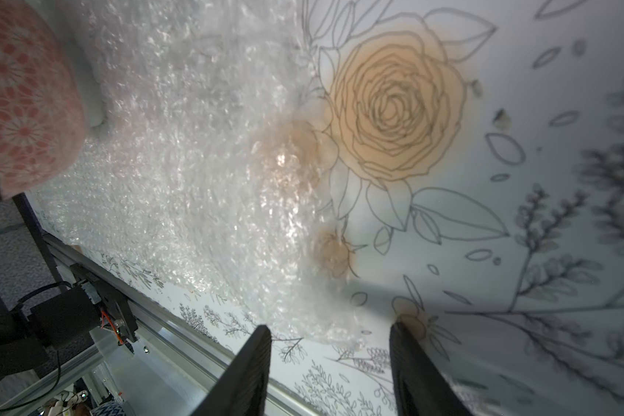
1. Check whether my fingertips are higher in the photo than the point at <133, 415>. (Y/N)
Y
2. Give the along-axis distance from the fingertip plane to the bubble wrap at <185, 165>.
6.4 centimetres
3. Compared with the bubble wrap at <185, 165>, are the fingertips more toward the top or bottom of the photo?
bottom
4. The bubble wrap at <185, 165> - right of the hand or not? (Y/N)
N
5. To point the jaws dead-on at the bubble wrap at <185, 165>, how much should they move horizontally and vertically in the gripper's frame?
7.9 centimetres left, then 4.2 centimetres up
